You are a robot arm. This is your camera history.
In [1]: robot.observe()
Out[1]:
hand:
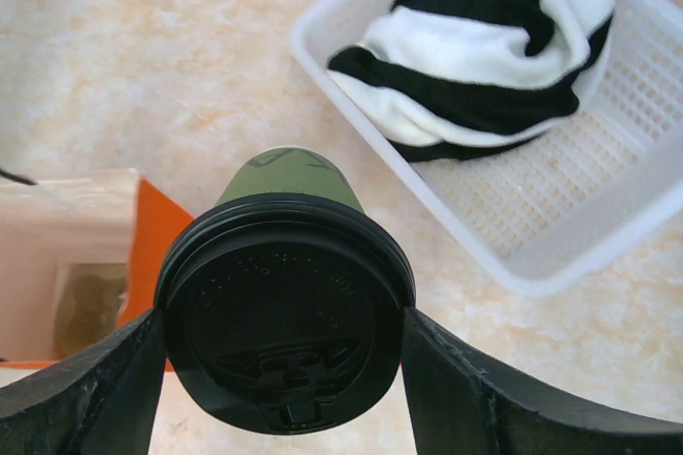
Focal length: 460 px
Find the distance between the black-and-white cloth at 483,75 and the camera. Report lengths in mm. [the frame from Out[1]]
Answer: Estimated at 362 mm.
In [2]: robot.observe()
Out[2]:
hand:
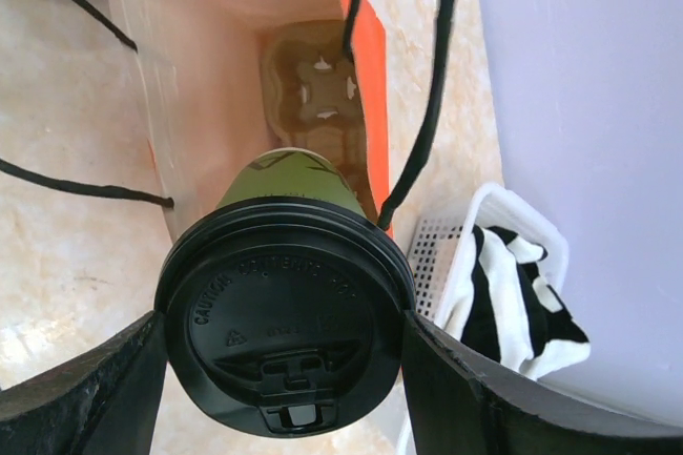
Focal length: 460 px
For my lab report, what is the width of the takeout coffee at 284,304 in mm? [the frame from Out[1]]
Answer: About 82 mm, judging by the image.
